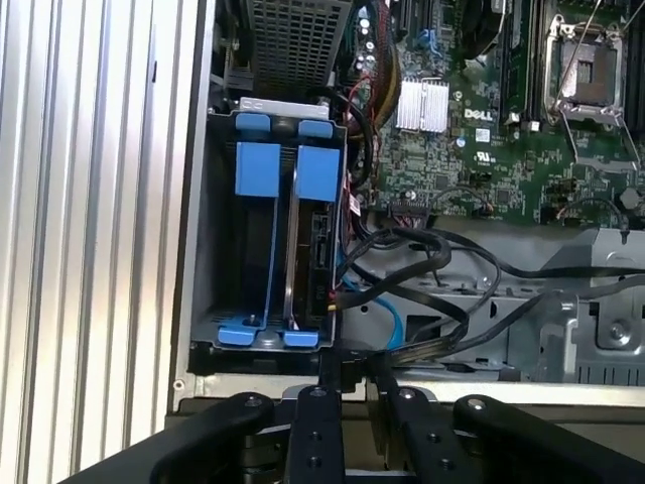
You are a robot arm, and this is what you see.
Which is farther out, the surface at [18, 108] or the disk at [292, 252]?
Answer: surface at [18, 108]
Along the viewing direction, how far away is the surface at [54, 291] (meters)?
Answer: 0.326
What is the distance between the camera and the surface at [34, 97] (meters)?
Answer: 0.326
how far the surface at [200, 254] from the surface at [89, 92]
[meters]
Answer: 0.235
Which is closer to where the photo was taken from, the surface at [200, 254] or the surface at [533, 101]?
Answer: surface at [200, 254]
